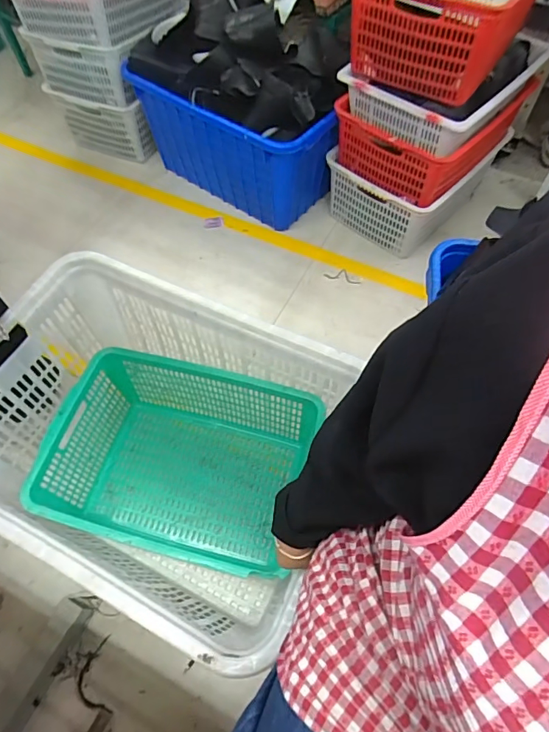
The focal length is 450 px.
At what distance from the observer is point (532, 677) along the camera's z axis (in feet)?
0.653

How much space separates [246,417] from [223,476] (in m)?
0.166

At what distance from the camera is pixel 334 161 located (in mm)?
1506

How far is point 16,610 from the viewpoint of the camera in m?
1.031

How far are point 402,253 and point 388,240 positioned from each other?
6.3 cm

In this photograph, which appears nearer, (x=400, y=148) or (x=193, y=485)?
(x=193, y=485)

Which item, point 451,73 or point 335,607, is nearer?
point 335,607

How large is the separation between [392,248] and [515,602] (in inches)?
58.57

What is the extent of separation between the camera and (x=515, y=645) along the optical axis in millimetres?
203

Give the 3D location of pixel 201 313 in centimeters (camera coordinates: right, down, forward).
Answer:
(-16.3, -11.7, 99.5)

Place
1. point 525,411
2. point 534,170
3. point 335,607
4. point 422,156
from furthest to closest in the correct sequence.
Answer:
point 534,170 > point 422,156 > point 335,607 > point 525,411

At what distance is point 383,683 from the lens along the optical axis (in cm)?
40.7

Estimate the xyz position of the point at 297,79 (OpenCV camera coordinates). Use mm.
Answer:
(68, -831, 1303)

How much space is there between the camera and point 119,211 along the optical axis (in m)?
1.677

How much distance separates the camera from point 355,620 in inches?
17.27

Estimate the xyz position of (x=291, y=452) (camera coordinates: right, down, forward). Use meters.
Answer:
(0.045, 0.234, 1.218)

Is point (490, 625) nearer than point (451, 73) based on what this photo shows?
Yes

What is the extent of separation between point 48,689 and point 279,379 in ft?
2.994

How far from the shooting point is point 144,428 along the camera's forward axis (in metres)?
1.248

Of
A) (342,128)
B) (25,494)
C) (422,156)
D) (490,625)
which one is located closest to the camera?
(490,625)

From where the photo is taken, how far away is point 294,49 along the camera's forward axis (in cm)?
132.4

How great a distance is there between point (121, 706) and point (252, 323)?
0.856 m

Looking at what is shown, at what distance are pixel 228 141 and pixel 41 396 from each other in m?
0.928
